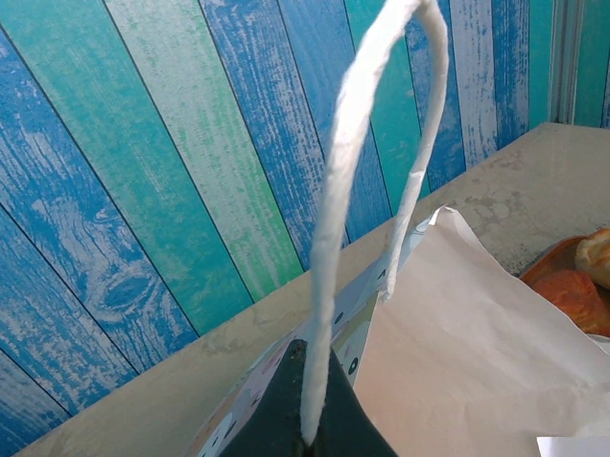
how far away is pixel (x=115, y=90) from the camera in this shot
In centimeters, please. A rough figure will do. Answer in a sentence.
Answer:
In this image, the depth of pixel (x=115, y=90) is roughly 41 cm.
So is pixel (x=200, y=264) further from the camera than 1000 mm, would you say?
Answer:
no
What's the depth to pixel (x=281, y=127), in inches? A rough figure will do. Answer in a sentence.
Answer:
The z-distance from the camera to pixel (x=281, y=127) is 20 in.
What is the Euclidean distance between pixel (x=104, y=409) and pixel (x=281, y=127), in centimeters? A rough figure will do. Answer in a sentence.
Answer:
The direct distance between pixel (x=104, y=409) and pixel (x=281, y=127) works out to 44 cm.
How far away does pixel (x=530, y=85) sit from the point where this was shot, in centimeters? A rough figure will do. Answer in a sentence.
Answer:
Relative to the camera, pixel (x=530, y=85) sits at a depth of 73 cm.
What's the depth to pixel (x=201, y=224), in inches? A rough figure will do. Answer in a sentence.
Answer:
The z-distance from the camera to pixel (x=201, y=224) is 20 in.
